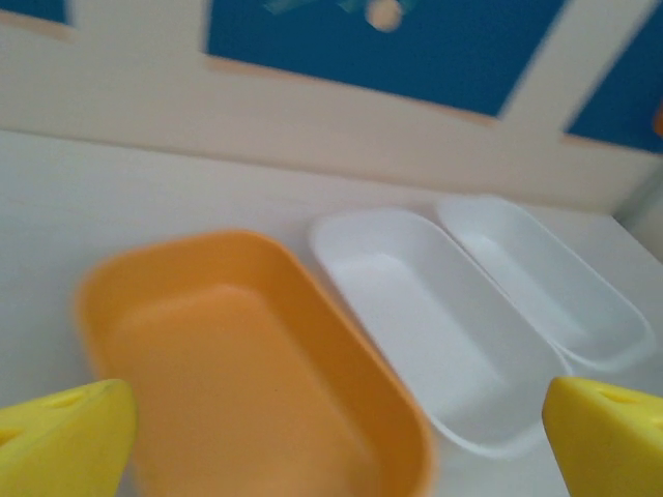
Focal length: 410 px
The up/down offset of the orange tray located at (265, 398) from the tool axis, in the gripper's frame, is 163 mm down.
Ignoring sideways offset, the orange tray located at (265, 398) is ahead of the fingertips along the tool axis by 157 mm.
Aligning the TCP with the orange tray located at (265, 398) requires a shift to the left.
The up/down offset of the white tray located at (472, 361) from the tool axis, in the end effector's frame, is 200 mm down.
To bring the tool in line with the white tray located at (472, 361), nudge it right.
